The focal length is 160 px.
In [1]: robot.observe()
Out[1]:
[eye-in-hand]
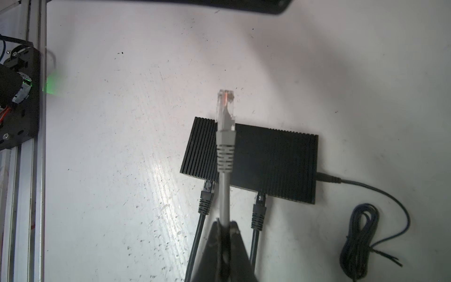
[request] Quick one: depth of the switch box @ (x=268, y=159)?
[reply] 0.166 m
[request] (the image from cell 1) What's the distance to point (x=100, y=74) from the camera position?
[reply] 0.282 m
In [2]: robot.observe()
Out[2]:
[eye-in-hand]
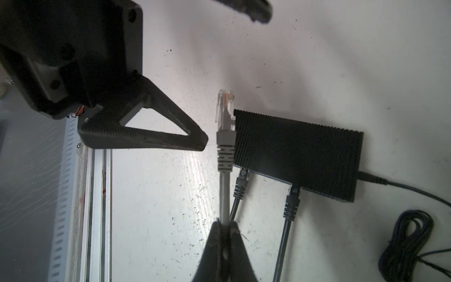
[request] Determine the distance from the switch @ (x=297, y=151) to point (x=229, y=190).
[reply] 0.113 m
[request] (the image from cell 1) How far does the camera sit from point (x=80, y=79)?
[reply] 0.286 m
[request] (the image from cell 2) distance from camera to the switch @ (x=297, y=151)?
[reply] 0.170 m
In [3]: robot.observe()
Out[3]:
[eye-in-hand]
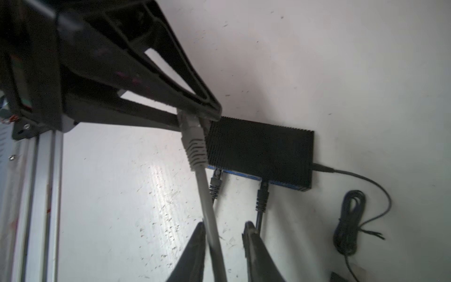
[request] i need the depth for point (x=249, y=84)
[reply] 0.261 m
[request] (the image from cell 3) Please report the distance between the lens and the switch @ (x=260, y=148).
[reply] 0.193 m
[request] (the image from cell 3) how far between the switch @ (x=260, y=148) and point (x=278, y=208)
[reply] 0.071 m
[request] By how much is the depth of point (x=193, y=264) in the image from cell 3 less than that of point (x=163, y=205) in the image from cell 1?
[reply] 0.131 m
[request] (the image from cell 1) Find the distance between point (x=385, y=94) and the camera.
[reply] 0.194 m
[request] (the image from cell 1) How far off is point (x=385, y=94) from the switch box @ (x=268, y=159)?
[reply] 0.169 m
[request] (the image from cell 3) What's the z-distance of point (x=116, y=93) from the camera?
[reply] 0.089 m
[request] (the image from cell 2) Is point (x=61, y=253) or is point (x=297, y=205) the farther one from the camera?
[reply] point (x=61, y=253)
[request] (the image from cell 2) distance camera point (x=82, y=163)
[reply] 0.312 m
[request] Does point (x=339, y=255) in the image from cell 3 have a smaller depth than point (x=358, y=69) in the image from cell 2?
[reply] yep
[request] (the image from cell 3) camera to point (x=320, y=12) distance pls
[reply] 0.300 m
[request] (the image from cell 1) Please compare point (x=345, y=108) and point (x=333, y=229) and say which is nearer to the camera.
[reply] point (x=333, y=229)
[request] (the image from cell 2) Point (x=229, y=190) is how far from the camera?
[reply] 0.088 m
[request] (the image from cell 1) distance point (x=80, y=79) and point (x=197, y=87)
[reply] 0.226 m
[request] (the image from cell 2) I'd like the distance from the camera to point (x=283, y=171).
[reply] 0.170 m
